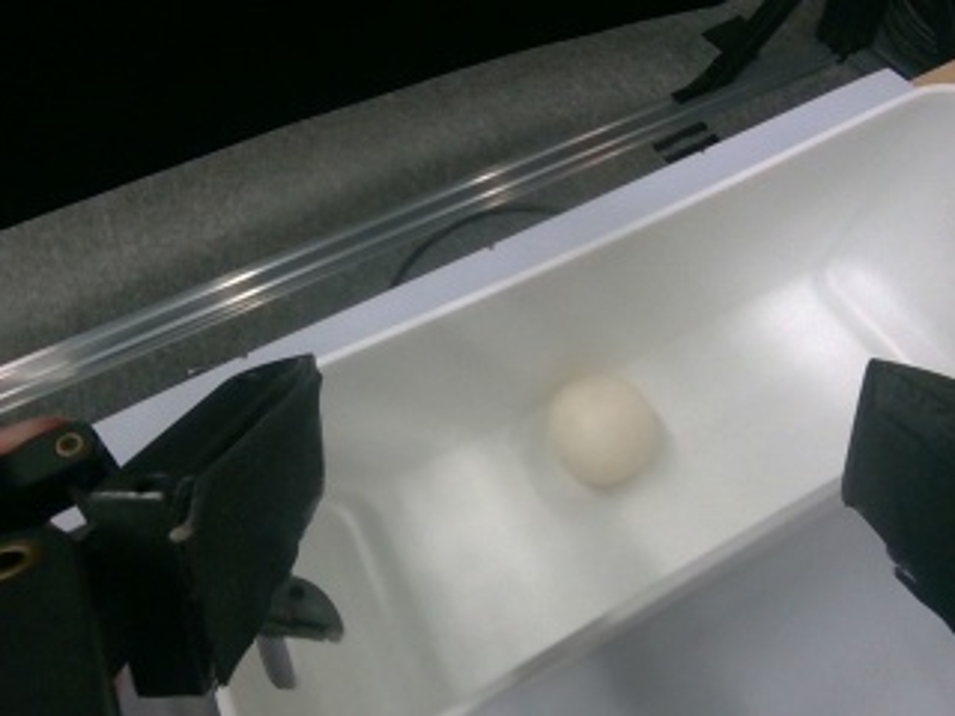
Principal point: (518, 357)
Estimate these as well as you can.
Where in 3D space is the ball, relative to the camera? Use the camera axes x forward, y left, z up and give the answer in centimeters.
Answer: (25.7, -3.4, -2.9)
